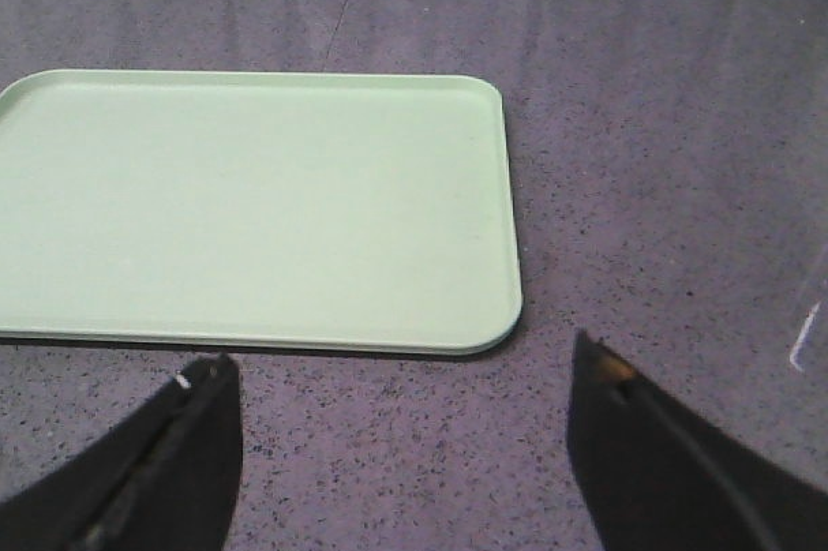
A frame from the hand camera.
Prompt: L/R offset to the tray seen at (317, 212) from the tips (millimetres)?
Response: 48 to the left

Prompt: How much farther forward along the approach axis is the tray seen at (317, 212) than the fingertips (millimetres)? Just the number.
Response: 285

